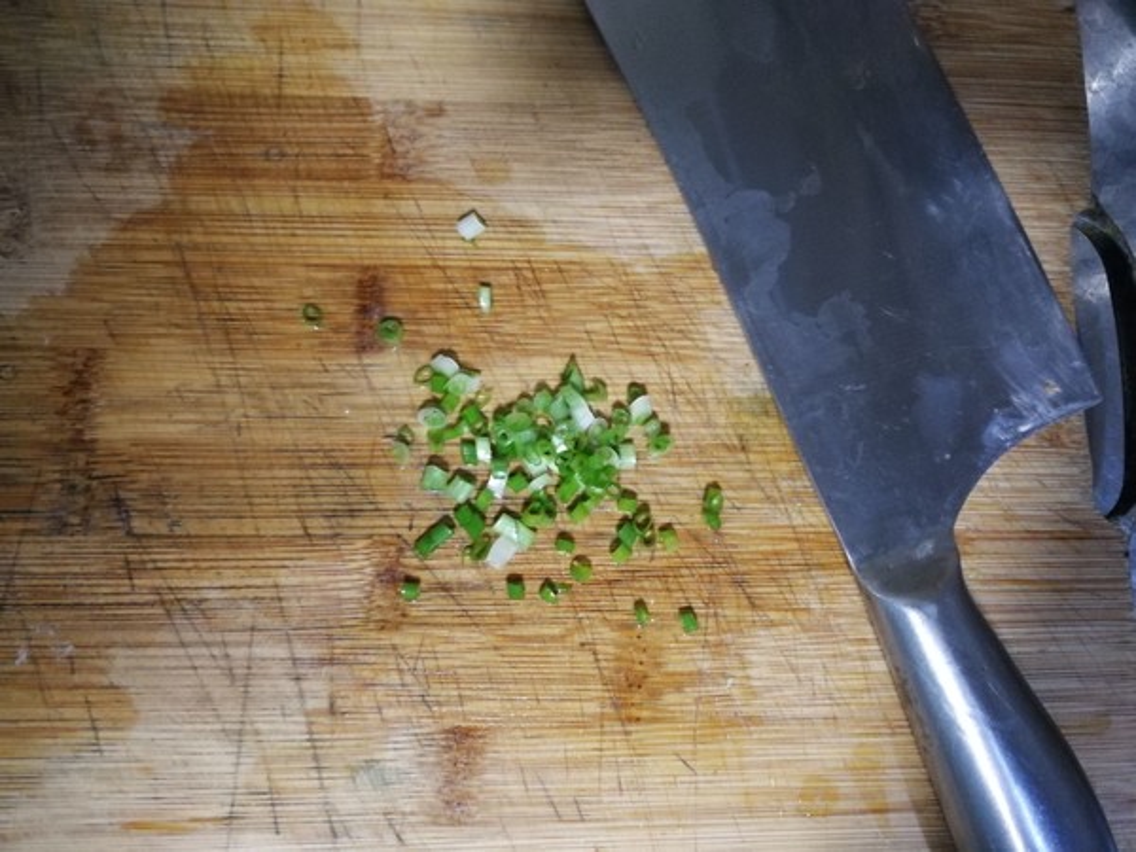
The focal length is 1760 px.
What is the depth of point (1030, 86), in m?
0.56
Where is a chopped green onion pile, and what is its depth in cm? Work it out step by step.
Position in the image: (536, 470)
Edge pixels: (400, 428), (718, 527)
Size in pixels = √((718 − 400)² + (527 − 428)²) = 333 px
Real size ≈ 10.0 cm
Depth = focal length × real size / size in pixels = 1760 × 10.0 / 333 = 52.9 cm
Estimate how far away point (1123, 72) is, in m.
0.54
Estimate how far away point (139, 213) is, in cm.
52.1
